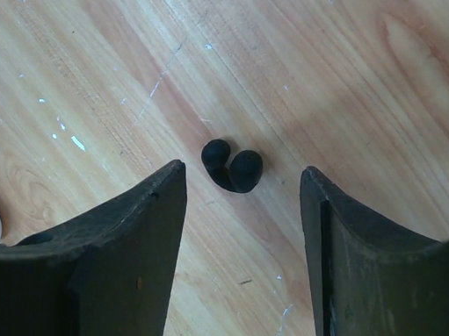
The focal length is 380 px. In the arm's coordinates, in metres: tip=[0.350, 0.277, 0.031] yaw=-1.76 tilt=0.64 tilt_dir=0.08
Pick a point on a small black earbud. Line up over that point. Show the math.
Small black earbud: pixel (232, 167)
Where the gripper would land: (244, 166)
Error right in the image ≈ -0.005 m
Error up in the image ≈ -0.001 m
Image right, in the arm's axes = (cos(yaw), sin(yaw)) = (cos(-1.76), sin(-1.76)) = (-0.188, -0.982)
Image up, in the arm's axes = (-sin(yaw), cos(yaw)) = (0.982, -0.188)
Move = error right · image right + error up · image up = -0.005 · (-0.188, -0.982) + (-0.001) · (0.982, -0.188) = (0.000, 0.005) m
Goal = tip + move = (0.350, 0.277) + (0.000, 0.005) = (0.350, 0.282) m
Distance to move = √(0.000² + 0.005²) = 0.005 m
Already lined up (within 0.02 m)? 0.005 < 0.02, so yes
